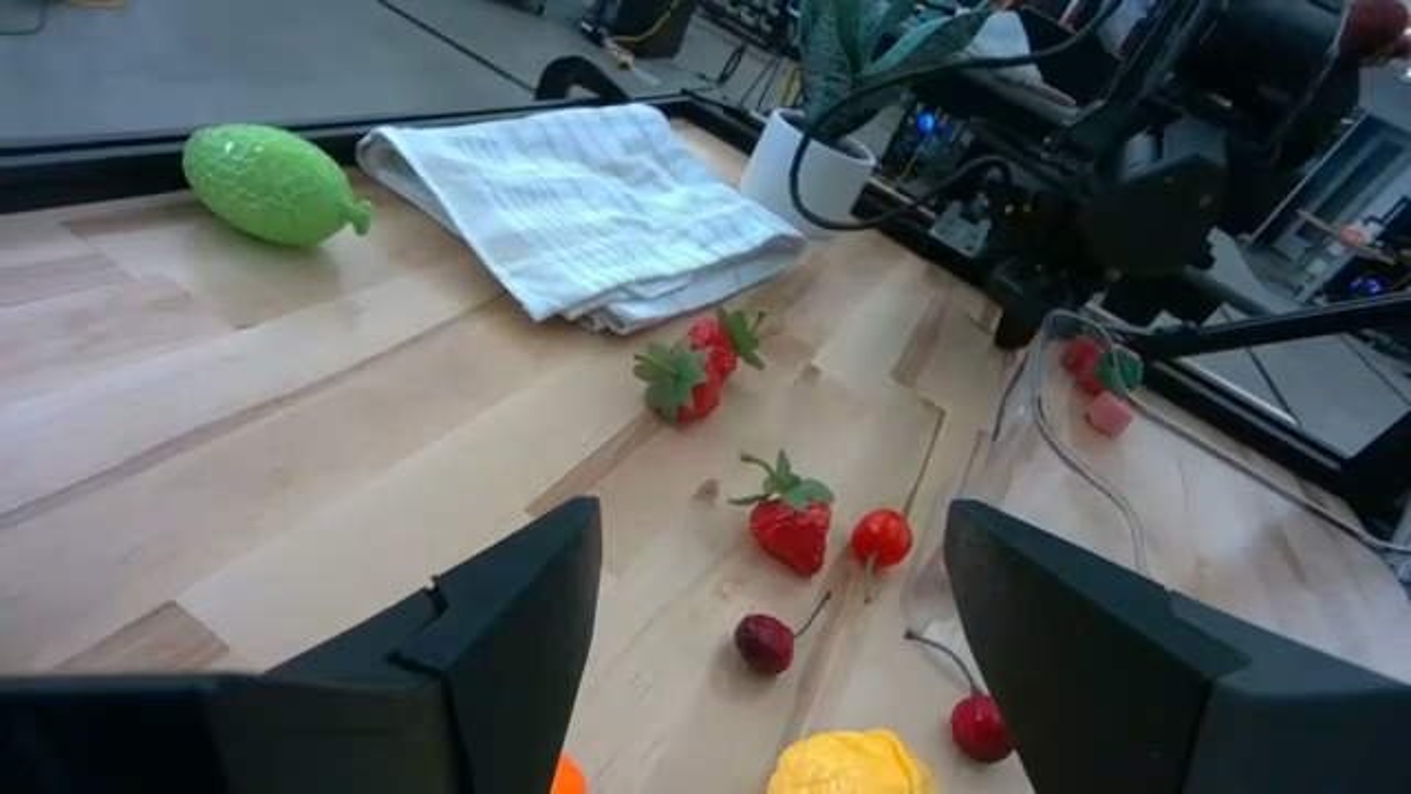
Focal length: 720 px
[request] Is the sign of range_to(the lime-green fruit at (267,179)) minus range_to(the yellow fruit at (845,762)) negative or positive?
1. positive
2. negative
[reply] 1
[request] If this image were mirrored left-to-right, would the lime-green fruit at (267,179) then be to the right or left of the yellow fruit at (845,762)?
1. right
2. left
[reply] 1
[request] Would the camera flash's light be stronger by the time it reached the lime-green fruit at (267,179) than at the yellow fruit at (845,762)?
1. no
2. yes
[reply] 1
[request] Turned a quarter turn clockwise, would the lime-green fruit at (267,179) sit above the yellow fruit at (845,762) in the picture?
1. no
2. yes
[reply] 2
